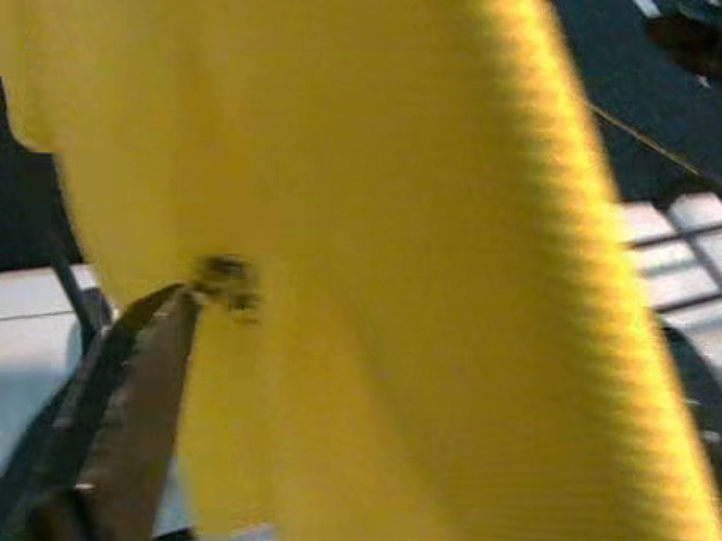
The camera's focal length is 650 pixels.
More than 40 mm between the camera and pixel (51, 449)?
yes
Can you tell how far pixel (91, 394) is from the camera? [millimeters] Roughly is fine.
about 76 mm
From where this photo was taken, how far away is pixel (129, 422)? [millimeters] Roughly is fine.
about 76 mm
Estimate depth: pixel (116, 359). [millimeters] Roughly is fine.
about 81 mm
